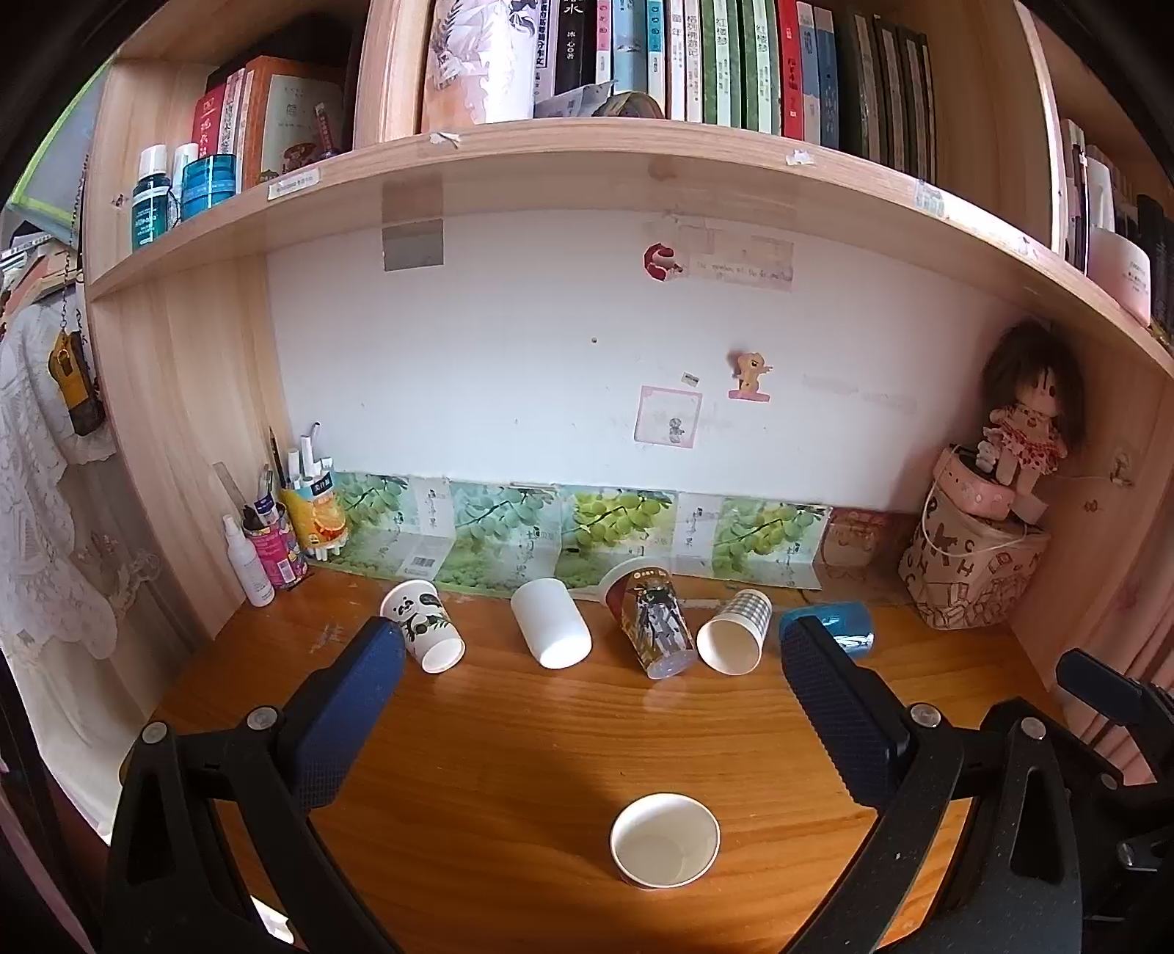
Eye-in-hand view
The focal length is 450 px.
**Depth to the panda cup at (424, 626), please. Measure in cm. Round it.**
42 cm.

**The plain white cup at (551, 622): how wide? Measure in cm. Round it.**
6 cm.

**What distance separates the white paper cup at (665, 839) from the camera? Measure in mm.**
282 mm.

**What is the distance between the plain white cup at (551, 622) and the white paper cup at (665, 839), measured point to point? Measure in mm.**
242 mm.

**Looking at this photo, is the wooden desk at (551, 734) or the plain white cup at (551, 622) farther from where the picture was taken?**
The plain white cup.

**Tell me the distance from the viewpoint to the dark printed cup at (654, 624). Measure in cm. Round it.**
43 cm.

